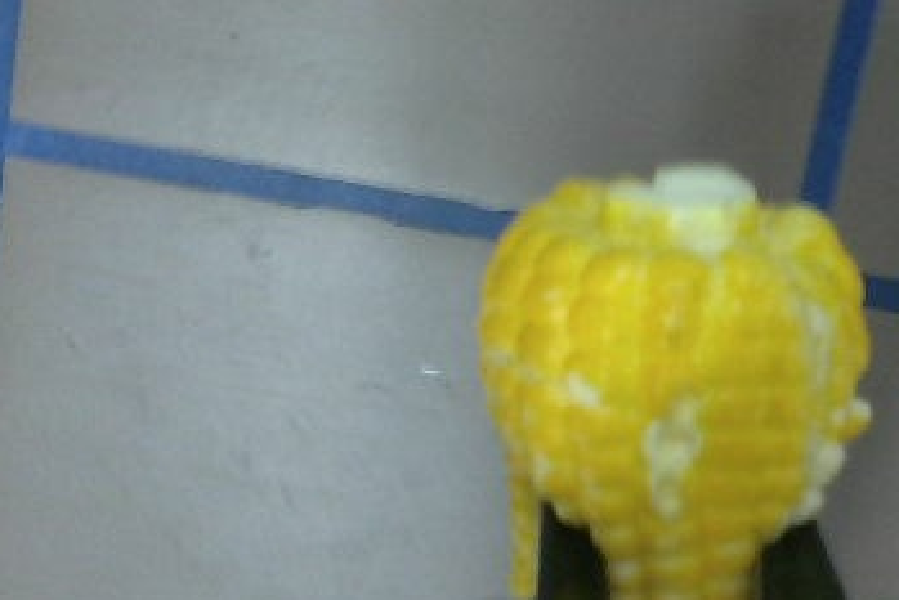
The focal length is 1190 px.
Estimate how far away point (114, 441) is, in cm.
35.9
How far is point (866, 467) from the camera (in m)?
0.356
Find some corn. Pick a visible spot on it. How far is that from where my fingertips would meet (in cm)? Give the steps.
Where the fingertips would meet: pixel (668, 554), depth ≈ 16.0 cm
Corn: pixel (668, 328), depth ≈ 12.9 cm
Ahead = object depth - fingertip depth = 12.9 - 16.0 = -3.1 cm
Right of the fingertips ≈ -0.2 cm
Down from the fingertips ≈ -3.6 cm
Straight-line distance = √(ahead² + right² + down²) = √((-3.1)² + (-0.2)² + (-3.6)²) = 4.8 cm
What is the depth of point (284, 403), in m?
0.356
